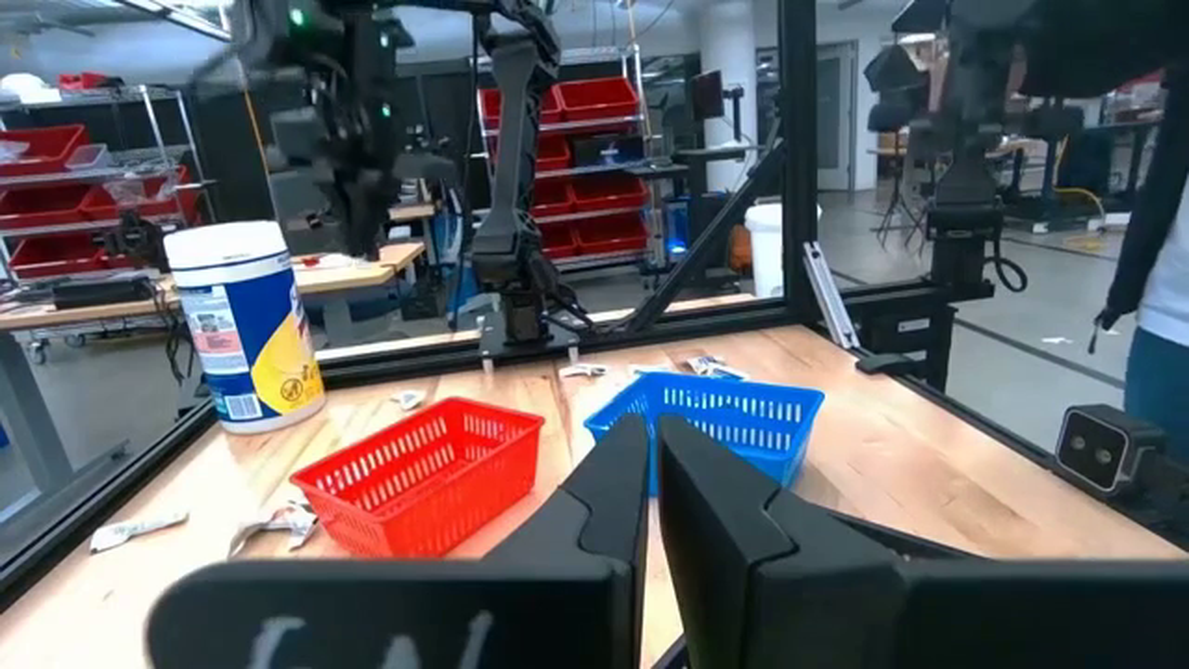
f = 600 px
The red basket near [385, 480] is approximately 15.8 centimetres in width.
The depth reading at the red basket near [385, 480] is 46.3 centimetres.
